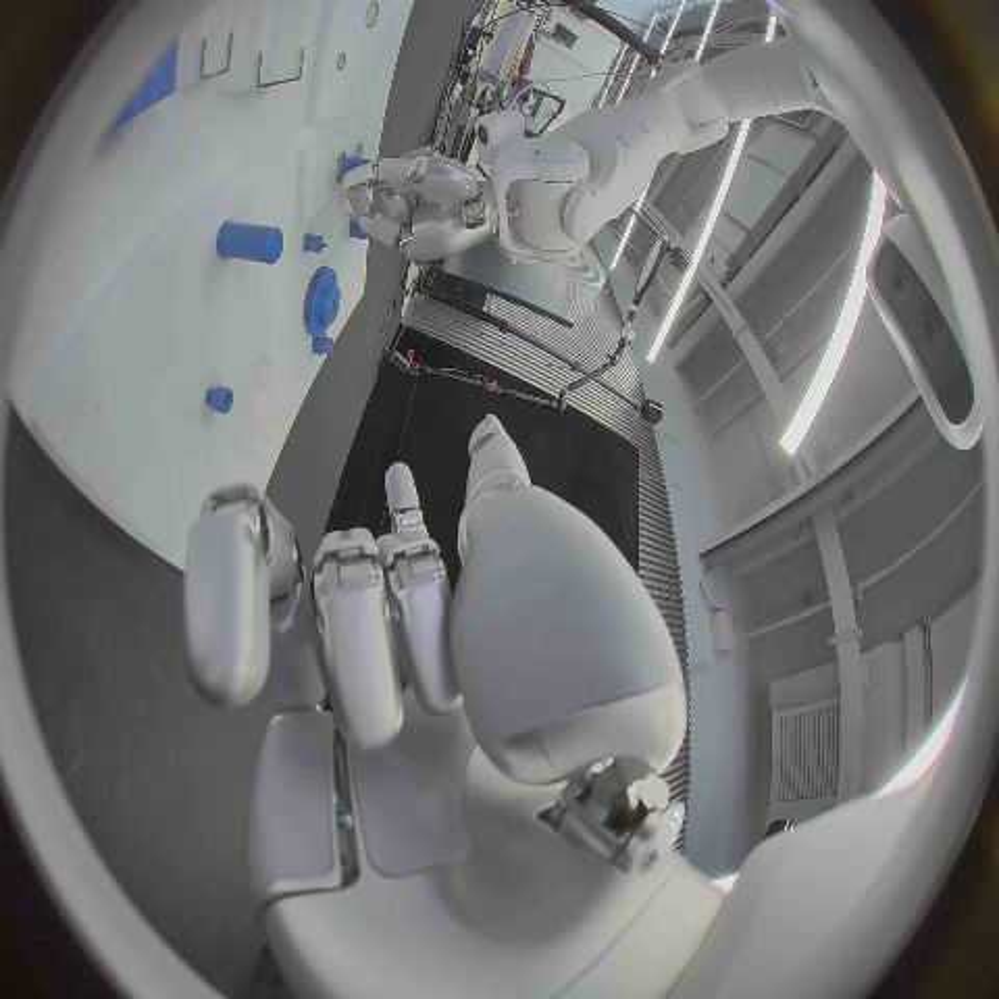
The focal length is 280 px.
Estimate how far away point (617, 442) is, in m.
1.334
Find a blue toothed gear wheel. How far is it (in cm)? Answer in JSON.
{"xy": [323, 292], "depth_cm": 22.9}
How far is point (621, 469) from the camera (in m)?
1.293
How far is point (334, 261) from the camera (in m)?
0.248
